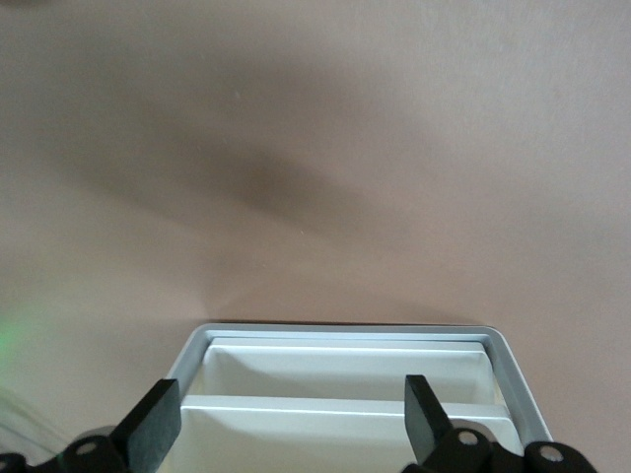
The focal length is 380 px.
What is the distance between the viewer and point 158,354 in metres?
0.408

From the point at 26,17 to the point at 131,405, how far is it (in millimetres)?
406

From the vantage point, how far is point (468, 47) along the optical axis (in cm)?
23.5

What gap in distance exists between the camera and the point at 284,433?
0.967 feet

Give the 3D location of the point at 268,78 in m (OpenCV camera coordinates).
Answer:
(-0.034, -0.110, 0.258)

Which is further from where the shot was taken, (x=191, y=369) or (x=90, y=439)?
(x=191, y=369)

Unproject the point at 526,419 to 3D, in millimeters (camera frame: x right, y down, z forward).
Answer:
(138, 118, 250)

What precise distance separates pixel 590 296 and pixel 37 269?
50.0 cm

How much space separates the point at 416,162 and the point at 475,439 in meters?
0.206

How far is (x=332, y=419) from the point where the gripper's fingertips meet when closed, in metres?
0.137

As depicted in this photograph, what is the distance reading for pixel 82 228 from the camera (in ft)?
1.111

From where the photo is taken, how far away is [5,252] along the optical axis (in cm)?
36.4

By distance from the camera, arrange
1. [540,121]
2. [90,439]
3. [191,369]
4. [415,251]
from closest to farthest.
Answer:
[90,439]
[540,121]
[415,251]
[191,369]

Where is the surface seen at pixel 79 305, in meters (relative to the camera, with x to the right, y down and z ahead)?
(-0.245, 0.067, 0.387)

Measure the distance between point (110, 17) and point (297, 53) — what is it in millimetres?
127

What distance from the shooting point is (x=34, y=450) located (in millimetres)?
539

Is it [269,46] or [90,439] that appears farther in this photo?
[269,46]

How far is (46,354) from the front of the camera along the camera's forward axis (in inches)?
16.97

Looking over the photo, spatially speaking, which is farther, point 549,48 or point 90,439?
point 549,48

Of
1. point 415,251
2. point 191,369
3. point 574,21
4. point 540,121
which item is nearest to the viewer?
point 574,21

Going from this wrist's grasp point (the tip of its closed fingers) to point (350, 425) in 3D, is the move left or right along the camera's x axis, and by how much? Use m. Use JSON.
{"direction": "right", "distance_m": 0.034}

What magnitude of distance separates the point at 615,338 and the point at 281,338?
0.955 feet

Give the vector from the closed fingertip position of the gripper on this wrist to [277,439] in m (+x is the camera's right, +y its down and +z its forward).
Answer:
(-0.022, 0.094, 0.136)

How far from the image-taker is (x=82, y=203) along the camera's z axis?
0.326m

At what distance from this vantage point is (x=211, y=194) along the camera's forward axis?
30.7 centimetres

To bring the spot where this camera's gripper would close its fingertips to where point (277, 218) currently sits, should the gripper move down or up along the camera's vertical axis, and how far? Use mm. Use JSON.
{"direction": "up", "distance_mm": 81}

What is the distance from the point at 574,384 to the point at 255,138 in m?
0.364
